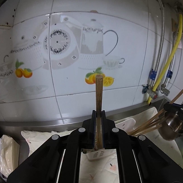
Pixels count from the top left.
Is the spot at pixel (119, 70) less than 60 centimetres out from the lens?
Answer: yes
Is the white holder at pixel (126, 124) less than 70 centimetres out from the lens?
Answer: yes
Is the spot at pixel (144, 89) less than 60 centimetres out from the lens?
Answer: yes
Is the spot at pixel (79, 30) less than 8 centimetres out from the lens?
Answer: no
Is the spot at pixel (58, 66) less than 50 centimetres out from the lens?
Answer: yes
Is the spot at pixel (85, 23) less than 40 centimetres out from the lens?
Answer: yes
